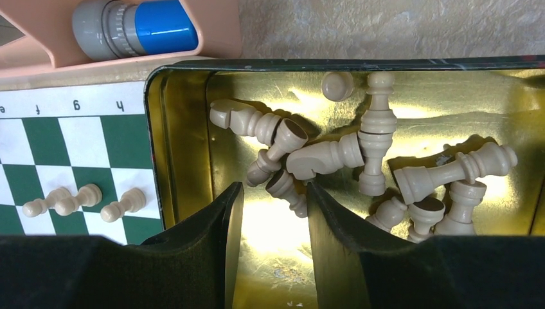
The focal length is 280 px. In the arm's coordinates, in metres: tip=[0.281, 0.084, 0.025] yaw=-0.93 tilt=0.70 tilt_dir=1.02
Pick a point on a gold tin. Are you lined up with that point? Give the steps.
Gold tin: pixel (464, 102)
Going straight down, the gripper lands at: (274, 187)
Gap right in the picture: about 0.087 m
Gap up in the picture: about 0.045 m
Picture right, in the arm's axes = (cos(yaw), sin(yaw)) = (cos(-0.93), sin(-0.93)) = (0.598, -0.802)
Picture up, in the arm's axes = (-sin(yaw), cos(yaw)) = (0.802, 0.598)
Move = gap right * picture right + gap up * picture up = 0.087 * (0.598, -0.802) + 0.045 * (0.802, 0.598) = (0.088, -0.043) m
New position = tip + move = (0.281, 0.084) + (0.088, -0.043) = (0.369, 0.041) m
Length of the move = sqrt(0.088^2 + (-0.043)^2) = 0.098 m
Lined up (within 0.02 m)? 0.098 >= 0.02, so no
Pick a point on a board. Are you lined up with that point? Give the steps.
Board: pixel (74, 132)
Going straight down, the gripper lands at: (274, 187)
Gap right in the picture: about -0.152 m
Gap up in the picture: about 0.022 m
Picture right, in the arm's axes = (cos(yaw), sin(yaw)) = (cos(-0.93), sin(-0.93)) = (0.598, -0.802)
Picture up, in the arm's axes = (-sin(yaw), cos(yaw)) = (0.802, 0.598)
Move = gap right * picture right + gap up * picture up = -0.152 * (0.598, -0.802) + 0.022 * (0.802, 0.598) = (-0.073, 0.135) m
New position = tip + move = (0.281, 0.084) + (-0.073, 0.135) = (0.208, 0.219) m
Length of the move = sqrt((-0.073)^2 + 0.135^2) = 0.153 m
Lined up (within 0.02 m)? 0.153 >= 0.02, so no
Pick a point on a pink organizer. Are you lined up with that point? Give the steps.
Pink organizer: pixel (46, 51)
Going straight down, the gripper lands at: (274, 187)
Gap right in the picture: about -0.103 m
Gap up in the picture: about 0.069 m
Picture right, in the arm's axes = (cos(yaw), sin(yaw)) = (cos(-0.93), sin(-0.93)) = (0.598, -0.802)
Picture up, in the arm's axes = (-sin(yaw), cos(yaw)) = (0.802, 0.598)
Move = gap right * picture right + gap up * picture up = -0.103 * (0.598, -0.802) + 0.069 * (0.802, 0.598) = (-0.006, 0.124) m
New position = tip + move = (0.281, 0.084) + (-0.006, 0.124) = (0.275, 0.208) m
Length of the move = sqrt((-0.006)^2 + 0.124^2) = 0.124 m
Lined up (within 0.02 m)? 0.124 >= 0.02, so no
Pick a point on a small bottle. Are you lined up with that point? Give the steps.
Small bottle: pixel (121, 30)
Going straight down, the gripper lands at: (274, 187)
Gap right in the picture: about -0.071 m
Gap up in the picture: about 0.079 m
Picture right, in the arm's axes = (cos(yaw), sin(yaw)) = (cos(-0.93), sin(-0.93)) = (0.598, -0.802)
Picture up, in the arm's axes = (-sin(yaw), cos(yaw)) = (0.802, 0.598)
Move = gap right * picture right + gap up * picture up = -0.071 * (0.598, -0.802) + 0.079 * (0.802, 0.598) = (0.021, 0.104) m
New position = tip + move = (0.281, 0.084) + (0.021, 0.104) = (0.302, 0.188) m
Length of the move = sqrt(0.021^2 + 0.104^2) = 0.106 m
Lined up (within 0.02 m)? 0.106 >= 0.02, so no
